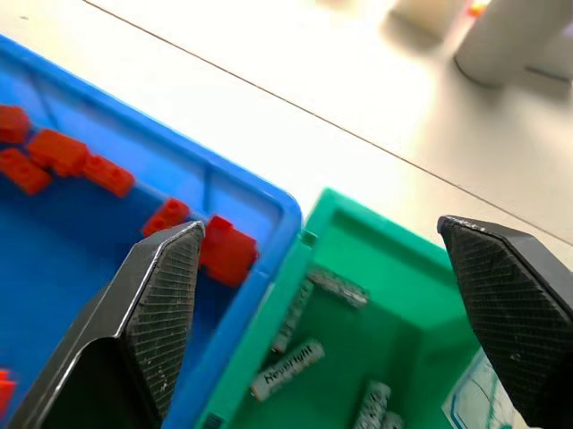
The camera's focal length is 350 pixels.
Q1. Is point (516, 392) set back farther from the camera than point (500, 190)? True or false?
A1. false

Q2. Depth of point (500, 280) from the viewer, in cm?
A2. 7.2 cm

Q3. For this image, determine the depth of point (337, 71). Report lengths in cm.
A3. 34.7 cm

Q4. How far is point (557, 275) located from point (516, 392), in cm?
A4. 2.5 cm

